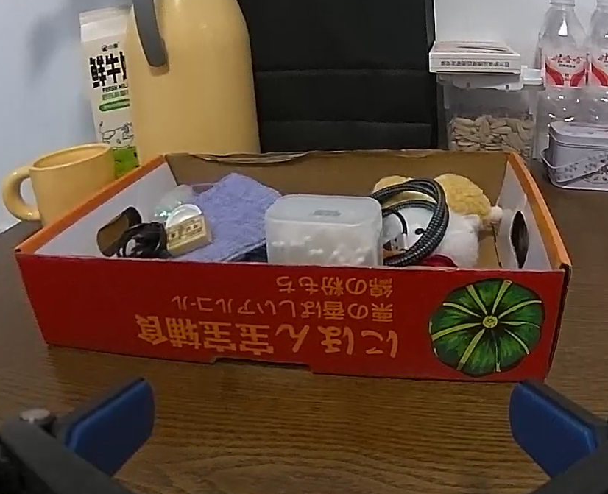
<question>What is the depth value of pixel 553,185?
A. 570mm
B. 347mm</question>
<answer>A</answer>
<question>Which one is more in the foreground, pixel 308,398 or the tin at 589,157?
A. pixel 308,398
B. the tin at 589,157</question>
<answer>A</answer>
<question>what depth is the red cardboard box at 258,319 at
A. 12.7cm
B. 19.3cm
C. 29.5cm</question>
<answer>C</answer>
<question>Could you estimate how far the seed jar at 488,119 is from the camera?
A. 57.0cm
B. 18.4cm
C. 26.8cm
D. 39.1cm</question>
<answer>A</answer>
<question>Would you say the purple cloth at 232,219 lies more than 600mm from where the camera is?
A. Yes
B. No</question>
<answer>B</answer>
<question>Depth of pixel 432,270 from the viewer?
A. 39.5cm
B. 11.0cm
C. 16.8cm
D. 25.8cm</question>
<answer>D</answer>
